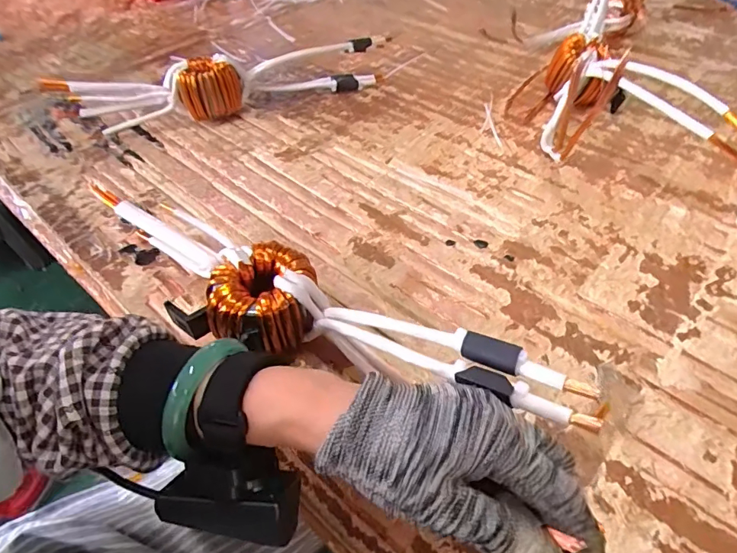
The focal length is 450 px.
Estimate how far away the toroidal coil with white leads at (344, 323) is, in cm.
33.3
